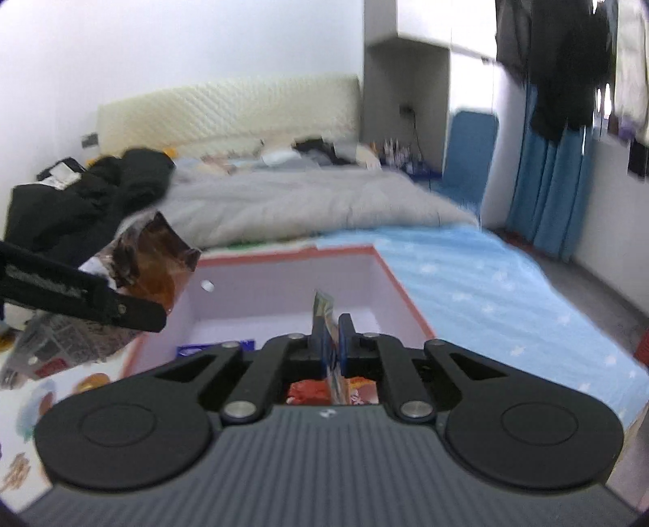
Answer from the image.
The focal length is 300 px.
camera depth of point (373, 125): 1.92 m
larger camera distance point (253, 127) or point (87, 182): point (253, 127)
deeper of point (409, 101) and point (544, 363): point (409, 101)
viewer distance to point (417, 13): 1.22 m
